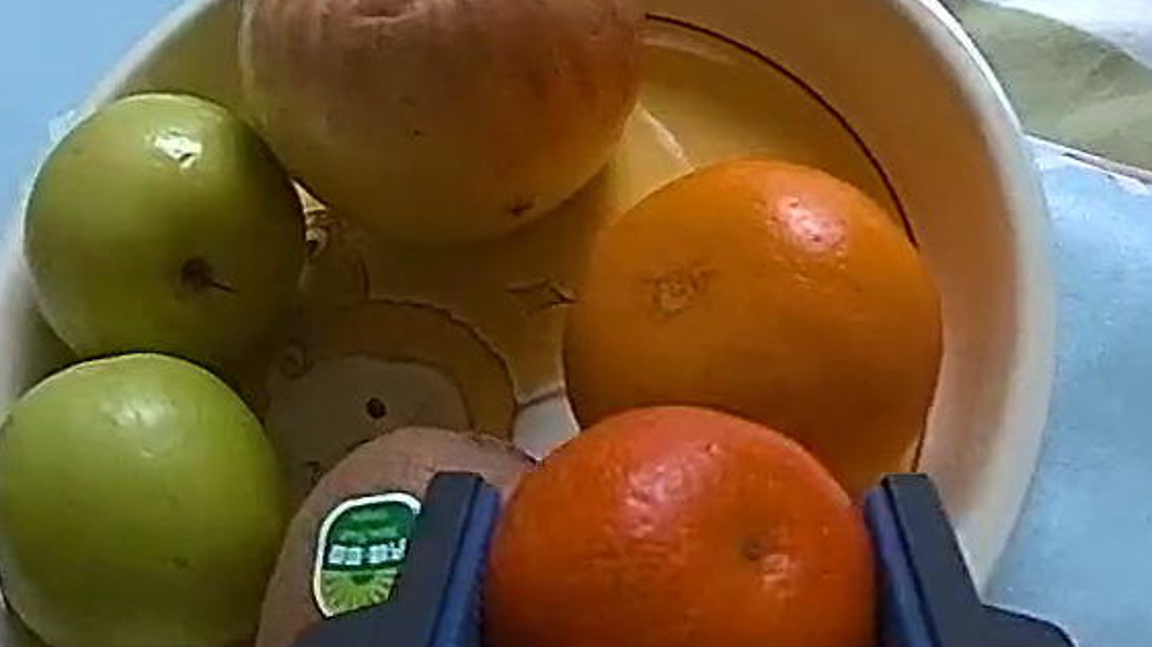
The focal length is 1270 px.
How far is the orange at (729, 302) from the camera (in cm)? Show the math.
Actual span ≈ 5.4 cm
Edge pixels: (587, 266), (939, 356)
Span in the image = √((939 - 587)² + (356 - 266)²) = 363 px
Distance from the camera = focal length × actual span / span in the image = 1270 × 5.4 / 363 = 18.9 cm
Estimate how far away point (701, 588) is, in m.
0.096
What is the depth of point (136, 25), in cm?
31.1
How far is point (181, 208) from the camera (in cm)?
20.7
